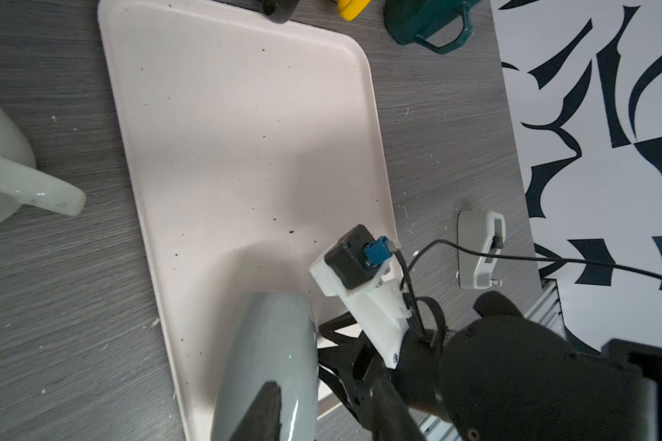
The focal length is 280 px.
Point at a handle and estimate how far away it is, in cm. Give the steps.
Position in the image: (38, 189)
Edges: (27, 203), (38, 171)
Apparent size = √((38 − 27)² + (203 − 171)²) = 34 px
Real size ≈ 1.7 cm
Depth = focal length × real size ÷ apparent size = 280 × 1.7 ÷ 34 = 14.0 cm
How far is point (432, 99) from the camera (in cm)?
43.8
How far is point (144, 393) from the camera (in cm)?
21.7
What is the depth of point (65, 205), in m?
0.16
